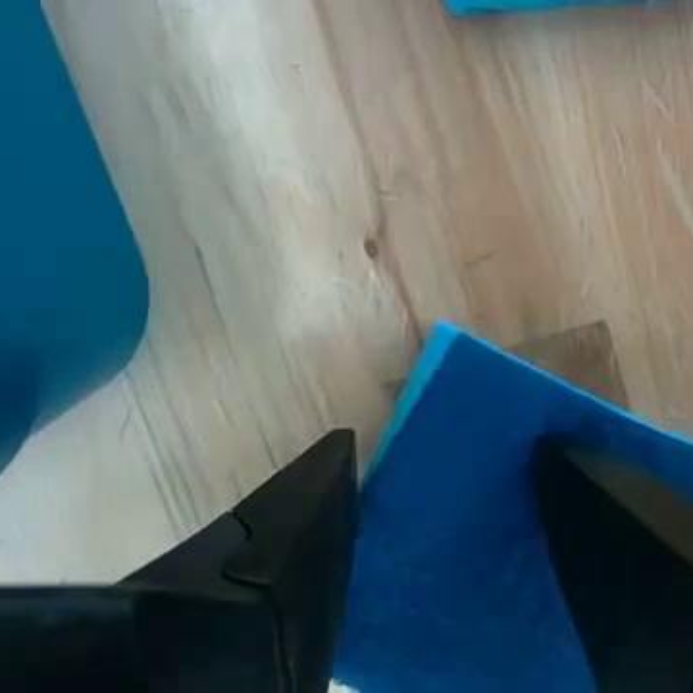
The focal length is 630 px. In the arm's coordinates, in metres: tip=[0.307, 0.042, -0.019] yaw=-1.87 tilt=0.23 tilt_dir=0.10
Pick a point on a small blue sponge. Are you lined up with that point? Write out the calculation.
Small blue sponge: at (470, 416)
Spot straight below the gripper: (456, 461)
Error right in the picture ≈ 0.002 m
Error up in the picture ≈ 0.010 m
Picture right, in the arm's axes = (cos(yaw), sin(yaw)) = (cos(-1.87), sin(-1.87)) = (-0.295, -0.956)
Picture up, in the arm's axes = (-sin(yaw), cos(yaw)) = (0.956, -0.295)
Move = error right × picture right + error up × picture up = 0.002 × (-0.295, -0.956) + 0.010 × (0.956, -0.295) = (0.009, -0.005) m
Target = tip + move = (0.307, 0.042) + (0.009, -0.005) = (0.316, 0.037) m
Length of the move = √(0.009² + (-0.005)²) = 0.010 m
Lined up (within 0.02 m)? 0.010 < 0.02, so yes
